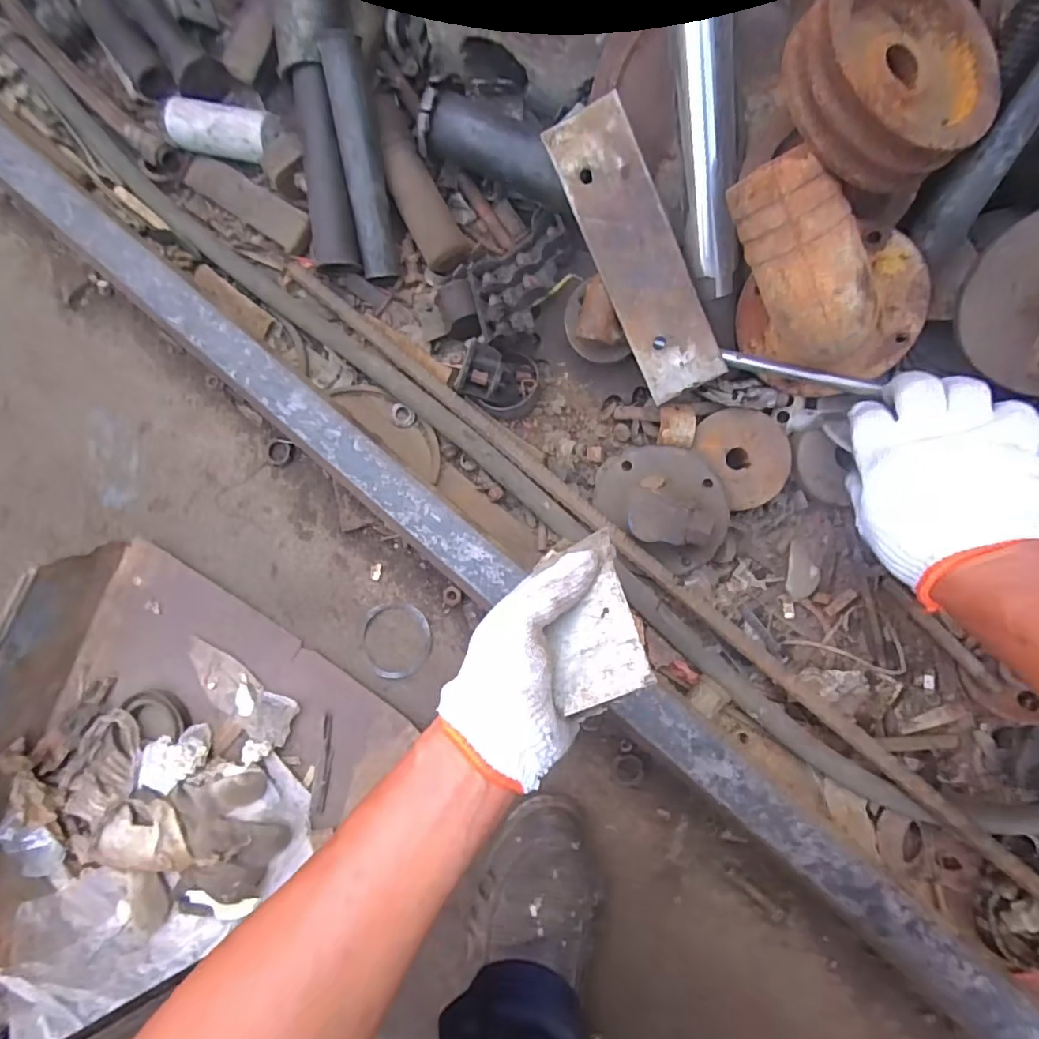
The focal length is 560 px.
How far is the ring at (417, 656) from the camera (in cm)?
52.2
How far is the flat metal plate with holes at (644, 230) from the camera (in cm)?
42.1
